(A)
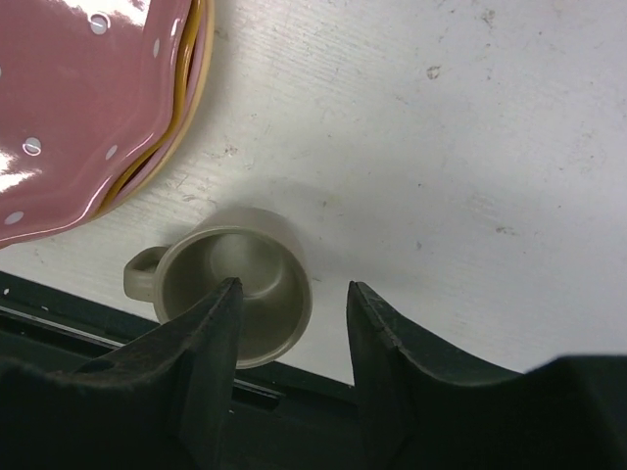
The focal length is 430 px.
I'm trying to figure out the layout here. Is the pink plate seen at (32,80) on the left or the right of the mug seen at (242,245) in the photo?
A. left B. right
A. left
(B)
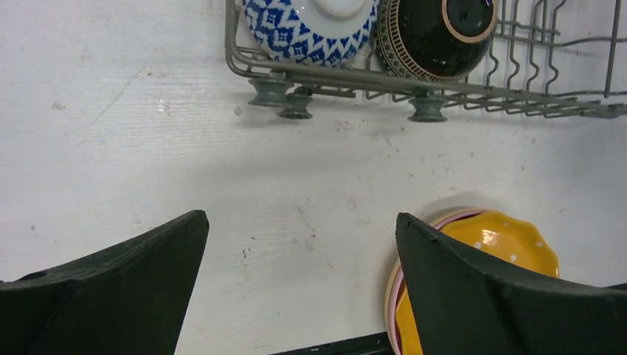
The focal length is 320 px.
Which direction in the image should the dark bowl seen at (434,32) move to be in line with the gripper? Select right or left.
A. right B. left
B. left
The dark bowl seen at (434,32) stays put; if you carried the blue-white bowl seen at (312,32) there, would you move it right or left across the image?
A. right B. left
A. right
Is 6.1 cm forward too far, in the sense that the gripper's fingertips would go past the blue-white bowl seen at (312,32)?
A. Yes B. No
B. No
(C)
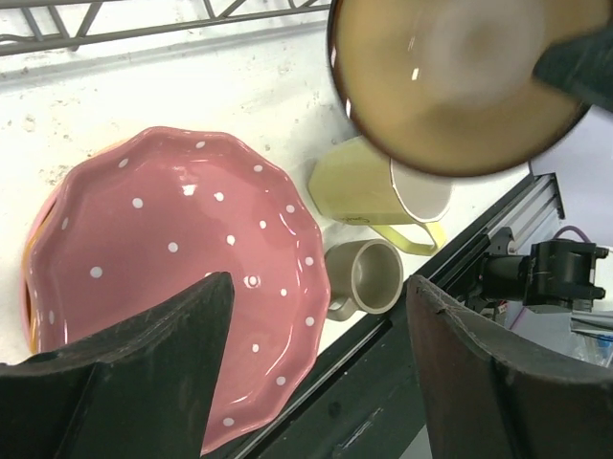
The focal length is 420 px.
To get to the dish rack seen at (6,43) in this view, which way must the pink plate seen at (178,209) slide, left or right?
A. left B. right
A. left
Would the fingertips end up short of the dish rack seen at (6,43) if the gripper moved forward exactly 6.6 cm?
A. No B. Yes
B. Yes
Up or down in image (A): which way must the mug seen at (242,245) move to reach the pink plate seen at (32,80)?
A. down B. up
B. up
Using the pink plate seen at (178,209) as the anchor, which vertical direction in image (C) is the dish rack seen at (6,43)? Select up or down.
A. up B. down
A. up
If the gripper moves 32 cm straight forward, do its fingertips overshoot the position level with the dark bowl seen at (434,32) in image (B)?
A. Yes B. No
A. Yes
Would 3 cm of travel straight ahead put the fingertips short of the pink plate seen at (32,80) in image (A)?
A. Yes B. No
A. Yes
